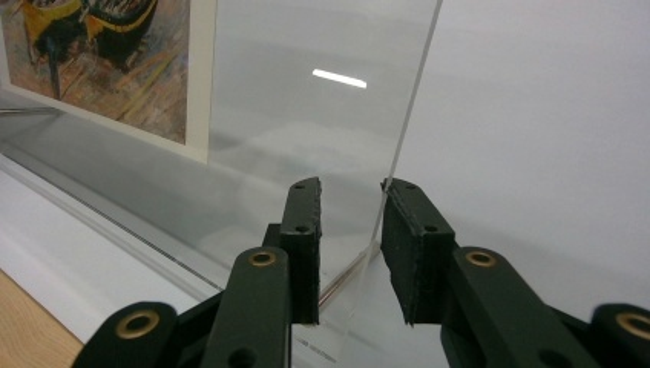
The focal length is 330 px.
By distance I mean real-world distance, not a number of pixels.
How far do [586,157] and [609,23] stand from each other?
0.183 meters

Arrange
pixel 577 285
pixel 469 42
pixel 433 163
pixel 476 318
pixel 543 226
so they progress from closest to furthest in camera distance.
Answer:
1. pixel 476 318
2. pixel 577 285
3. pixel 543 226
4. pixel 433 163
5. pixel 469 42

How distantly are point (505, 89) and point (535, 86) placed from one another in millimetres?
22

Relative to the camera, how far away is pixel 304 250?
0.077 meters

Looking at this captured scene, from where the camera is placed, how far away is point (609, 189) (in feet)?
0.606

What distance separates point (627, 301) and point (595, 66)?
0.645 feet

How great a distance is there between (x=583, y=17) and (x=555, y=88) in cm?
12.4

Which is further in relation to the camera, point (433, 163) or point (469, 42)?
point (469, 42)

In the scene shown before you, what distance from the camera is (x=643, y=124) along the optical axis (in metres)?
0.213

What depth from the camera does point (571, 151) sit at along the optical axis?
20.5 cm

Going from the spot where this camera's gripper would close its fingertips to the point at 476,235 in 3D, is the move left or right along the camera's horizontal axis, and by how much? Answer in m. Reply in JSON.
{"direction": "right", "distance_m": 0.071}

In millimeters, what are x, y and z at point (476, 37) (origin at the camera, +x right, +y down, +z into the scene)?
(139, -134, 304)

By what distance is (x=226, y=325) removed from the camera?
0.053 metres

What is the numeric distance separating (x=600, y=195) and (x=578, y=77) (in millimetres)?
118

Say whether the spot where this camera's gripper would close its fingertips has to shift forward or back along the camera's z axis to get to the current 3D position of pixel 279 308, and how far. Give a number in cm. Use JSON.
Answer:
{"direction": "back", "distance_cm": 5.5}

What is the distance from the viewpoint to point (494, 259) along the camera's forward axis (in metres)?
0.070

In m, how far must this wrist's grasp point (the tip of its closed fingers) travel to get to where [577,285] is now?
0.122

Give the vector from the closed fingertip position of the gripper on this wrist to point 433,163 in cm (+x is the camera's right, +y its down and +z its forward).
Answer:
(6.0, -1.9, 9.8)

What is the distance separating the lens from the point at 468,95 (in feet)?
0.821

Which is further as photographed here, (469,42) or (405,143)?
(469,42)

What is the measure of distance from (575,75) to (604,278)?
17.2 cm

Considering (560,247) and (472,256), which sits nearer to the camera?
(472,256)

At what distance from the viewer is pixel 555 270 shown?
158 mm

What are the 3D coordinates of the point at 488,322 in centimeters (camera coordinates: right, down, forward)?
(2.7, 2.3, 5.4)

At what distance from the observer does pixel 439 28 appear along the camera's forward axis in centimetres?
32.1

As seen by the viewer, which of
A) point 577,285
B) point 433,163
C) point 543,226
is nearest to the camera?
point 577,285

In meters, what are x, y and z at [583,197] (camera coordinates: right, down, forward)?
(0.143, 0.007, 0.183)
